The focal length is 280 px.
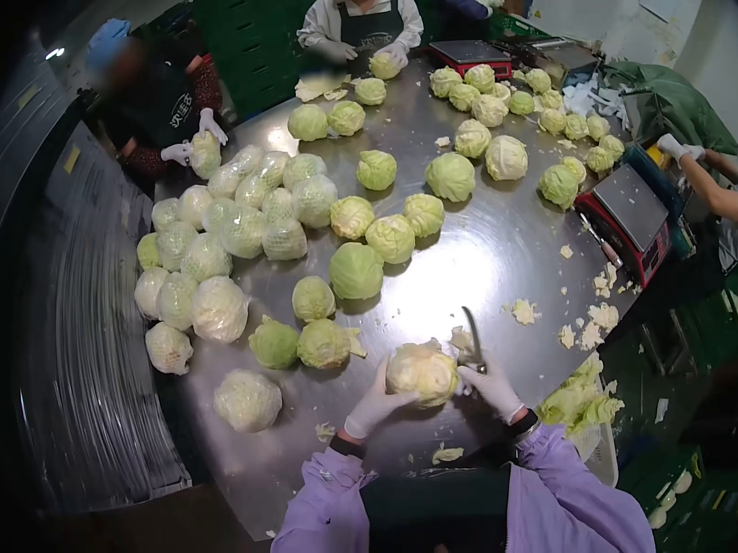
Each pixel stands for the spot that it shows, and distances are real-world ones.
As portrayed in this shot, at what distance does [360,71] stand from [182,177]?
0.82 meters

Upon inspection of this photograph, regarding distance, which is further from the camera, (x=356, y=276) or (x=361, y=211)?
(x=361, y=211)

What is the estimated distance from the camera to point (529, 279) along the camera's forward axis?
0.58 meters

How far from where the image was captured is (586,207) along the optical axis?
600 mm

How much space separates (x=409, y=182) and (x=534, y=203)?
1.151 ft

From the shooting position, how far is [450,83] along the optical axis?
0.78 m

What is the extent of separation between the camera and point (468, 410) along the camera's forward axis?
0.50m

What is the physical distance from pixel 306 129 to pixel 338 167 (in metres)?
0.16

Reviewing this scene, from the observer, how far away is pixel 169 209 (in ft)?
2.28

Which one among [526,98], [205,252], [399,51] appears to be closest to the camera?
[205,252]

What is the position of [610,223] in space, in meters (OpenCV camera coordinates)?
(0.628, -0.140, 0.535)

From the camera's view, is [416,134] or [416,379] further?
[416,134]

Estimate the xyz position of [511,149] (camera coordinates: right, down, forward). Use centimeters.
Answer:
(35.0, -32.3, 59.6)

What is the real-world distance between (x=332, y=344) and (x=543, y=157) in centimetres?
84.2

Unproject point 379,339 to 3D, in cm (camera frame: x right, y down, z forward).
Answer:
(2.1, 13.1, 58.5)

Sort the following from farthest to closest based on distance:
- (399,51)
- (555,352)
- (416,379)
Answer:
(399,51), (555,352), (416,379)

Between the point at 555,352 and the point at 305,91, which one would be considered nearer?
the point at 555,352

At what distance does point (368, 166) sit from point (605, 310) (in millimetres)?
689

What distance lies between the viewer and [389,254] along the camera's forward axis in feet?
1.89

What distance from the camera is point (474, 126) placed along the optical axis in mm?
656

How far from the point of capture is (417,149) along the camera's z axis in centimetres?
76.7

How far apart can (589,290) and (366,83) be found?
92.7 centimetres

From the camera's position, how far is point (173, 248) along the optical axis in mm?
612
